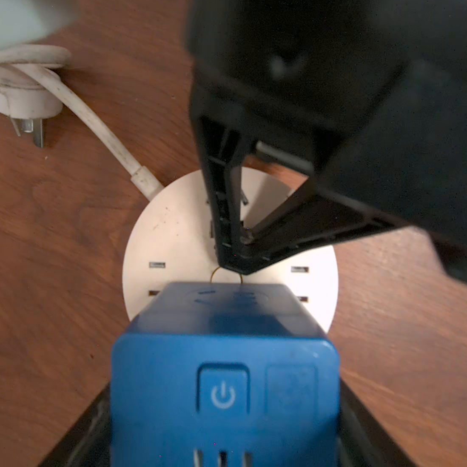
TCP delta to the plug at (223, 354) ... left by 0.1 centimetres, up by 2.7 centimetres, back by 1.3 centimetres
